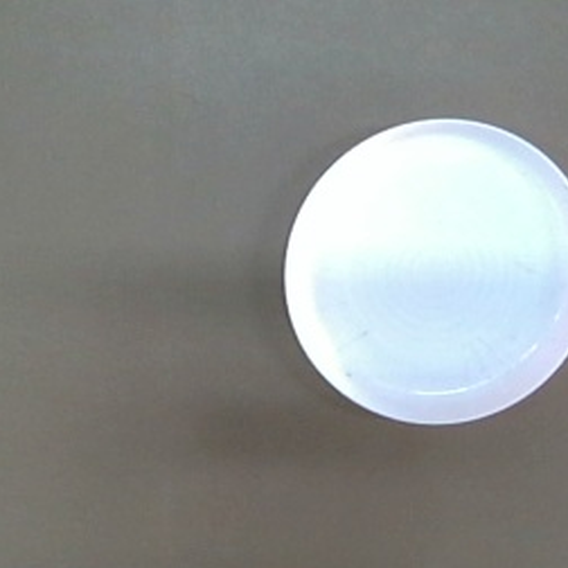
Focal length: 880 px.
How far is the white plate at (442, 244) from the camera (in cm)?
53.0
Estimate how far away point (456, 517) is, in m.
0.567
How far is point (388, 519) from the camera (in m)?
0.568
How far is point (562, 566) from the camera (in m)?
0.572
